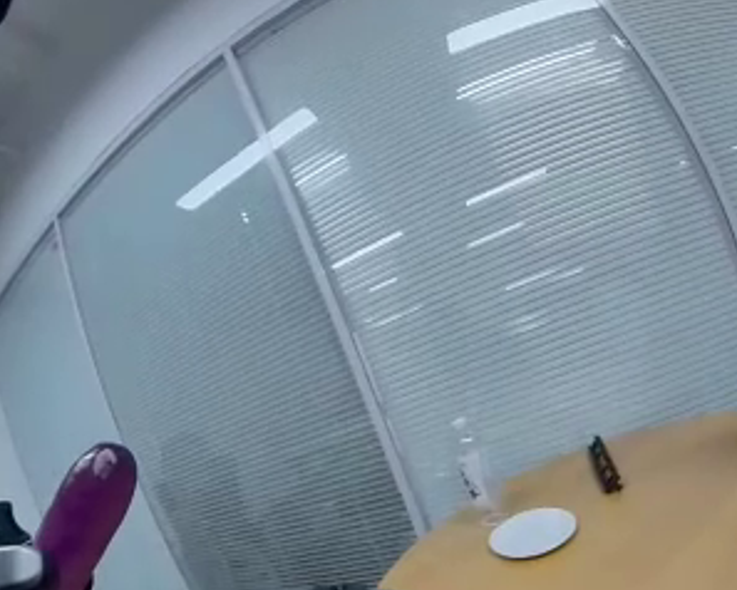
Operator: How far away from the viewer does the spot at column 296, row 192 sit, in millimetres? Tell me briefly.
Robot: 1187 mm or so.
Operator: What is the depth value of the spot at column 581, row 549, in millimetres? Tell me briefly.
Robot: Estimated at 442 mm.
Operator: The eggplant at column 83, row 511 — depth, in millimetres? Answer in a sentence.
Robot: I'd estimate 164 mm.
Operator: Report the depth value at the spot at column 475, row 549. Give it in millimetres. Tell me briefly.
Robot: Somewhere near 565 mm.
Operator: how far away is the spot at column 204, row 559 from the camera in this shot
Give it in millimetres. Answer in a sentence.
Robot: The depth is 1160 mm.
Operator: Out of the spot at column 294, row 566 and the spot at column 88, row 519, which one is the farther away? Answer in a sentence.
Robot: The farther one is the spot at column 294, row 566.
